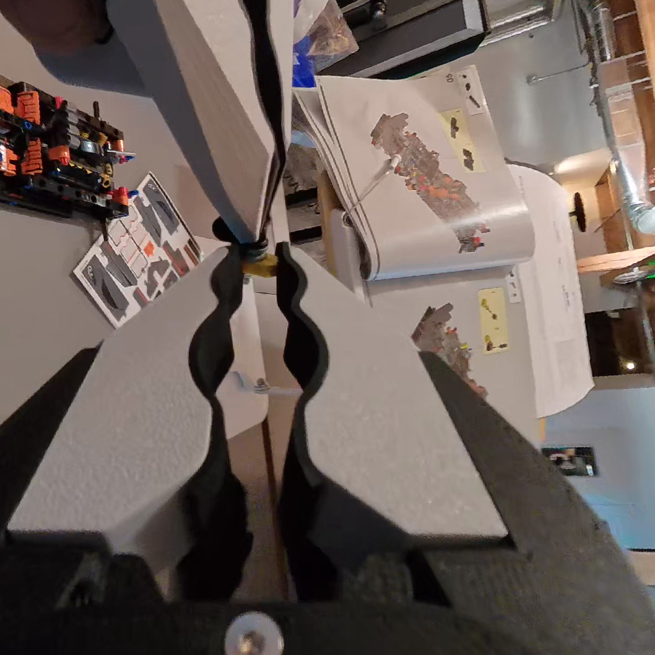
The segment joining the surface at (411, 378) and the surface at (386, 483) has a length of 2.3 centimeters.
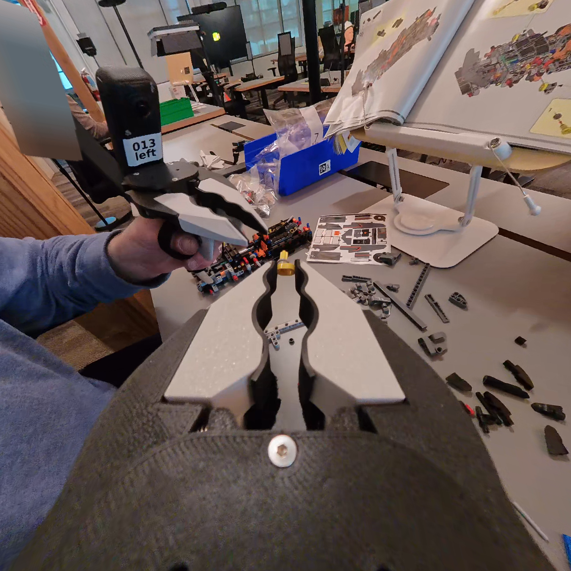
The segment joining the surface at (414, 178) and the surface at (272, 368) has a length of 58.6 centimeters.
